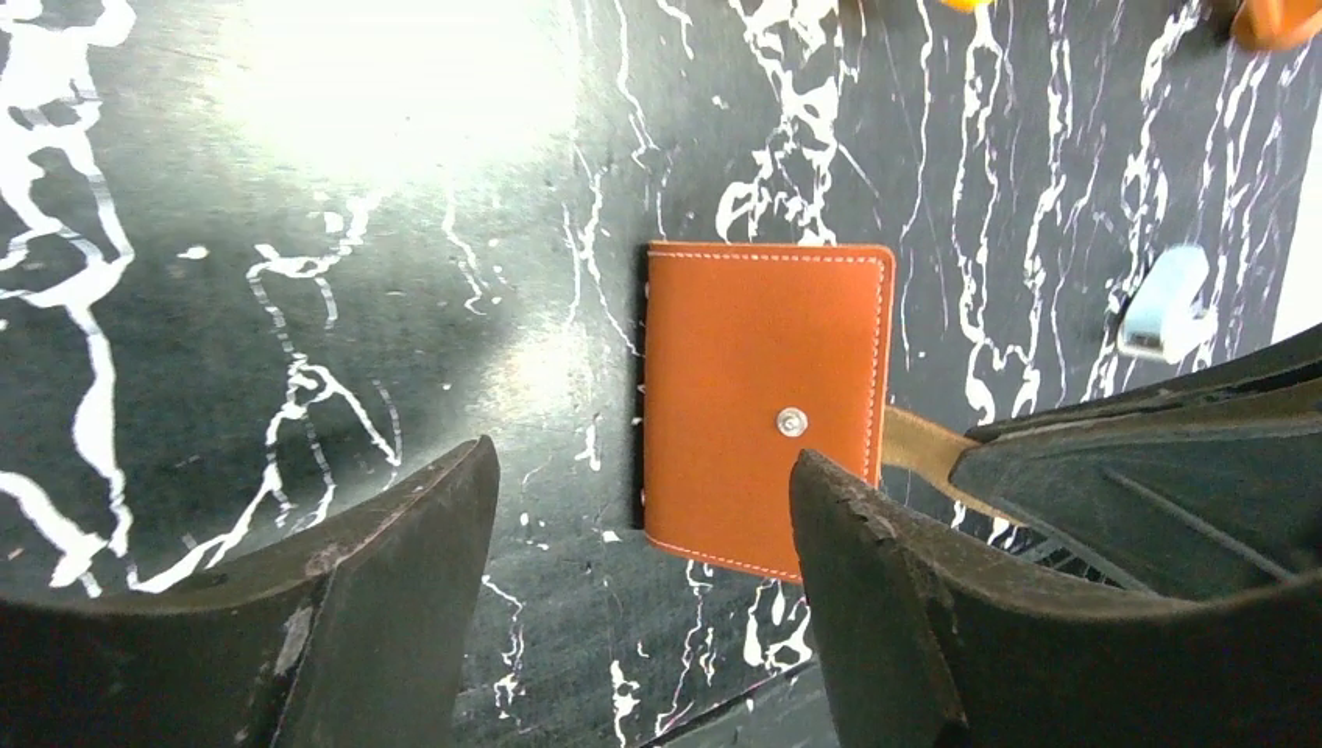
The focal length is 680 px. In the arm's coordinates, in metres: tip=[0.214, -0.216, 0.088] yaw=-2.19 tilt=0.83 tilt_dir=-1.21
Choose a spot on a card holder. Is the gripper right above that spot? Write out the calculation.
Card holder: pixel (764, 398)
Spot straight below the gripper: (517, 393)
Offset right in the picture: about 0.060 m
Offset up in the picture: about 0.000 m
Picture right, in the arm's axes = (cos(yaw), sin(yaw)) = (cos(-2.19), sin(-2.19)) = (-0.580, -0.814)
Picture up, in the arm's axes = (-sin(yaw), cos(yaw)) = (0.814, -0.580)
Move = offset right * picture right + offset up * picture up = 0.060 * (-0.580, -0.814) + 0.000 * (0.814, -0.580) = (-0.035, -0.049) m
Goal = tip + move = (0.214, -0.216) + (-0.035, -0.049) = (0.179, -0.265) m
Length of the move = sqrt((-0.035)^2 + (-0.049)^2) = 0.060 m
Lined up (within 0.02 m)? 0.060 >= 0.02, so no
